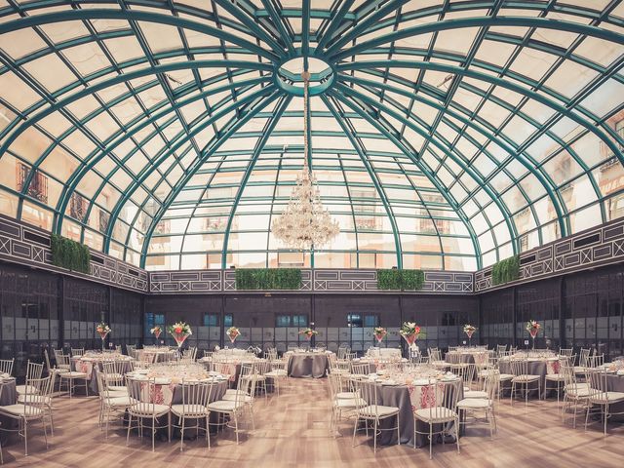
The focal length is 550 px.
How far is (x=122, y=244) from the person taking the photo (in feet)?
67.1

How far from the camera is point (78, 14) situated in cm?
982

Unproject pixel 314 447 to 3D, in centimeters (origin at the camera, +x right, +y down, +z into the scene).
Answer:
(4, 311, 801)

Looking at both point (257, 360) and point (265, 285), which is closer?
point (257, 360)

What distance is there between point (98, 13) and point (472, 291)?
17413mm

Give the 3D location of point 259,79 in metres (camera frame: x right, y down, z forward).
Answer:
(-1.31, -3.89, 13.80)

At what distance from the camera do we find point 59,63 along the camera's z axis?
1216 centimetres

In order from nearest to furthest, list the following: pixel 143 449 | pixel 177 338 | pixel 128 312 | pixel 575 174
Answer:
pixel 143 449, pixel 177 338, pixel 575 174, pixel 128 312

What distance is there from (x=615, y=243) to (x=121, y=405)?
36.3 feet

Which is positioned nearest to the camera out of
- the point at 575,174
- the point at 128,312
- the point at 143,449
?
the point at 143,449

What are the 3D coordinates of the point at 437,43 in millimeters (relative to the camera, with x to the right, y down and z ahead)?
(2958, -4501, 12953)

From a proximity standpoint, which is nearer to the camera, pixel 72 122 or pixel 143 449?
pixel 143 449

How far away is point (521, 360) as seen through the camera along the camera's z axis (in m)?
12.4

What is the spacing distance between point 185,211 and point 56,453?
15.5 m

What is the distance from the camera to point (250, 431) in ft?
29.3

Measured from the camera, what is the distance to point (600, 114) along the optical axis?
41.6 ft

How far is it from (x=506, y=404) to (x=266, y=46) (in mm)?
10242

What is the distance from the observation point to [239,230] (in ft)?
73.4

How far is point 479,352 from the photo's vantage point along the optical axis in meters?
15.5

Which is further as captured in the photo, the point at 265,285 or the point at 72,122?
the point at 265,285

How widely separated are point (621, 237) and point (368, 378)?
746 cm

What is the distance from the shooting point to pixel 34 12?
1049 cm

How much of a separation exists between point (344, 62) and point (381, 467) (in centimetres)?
968
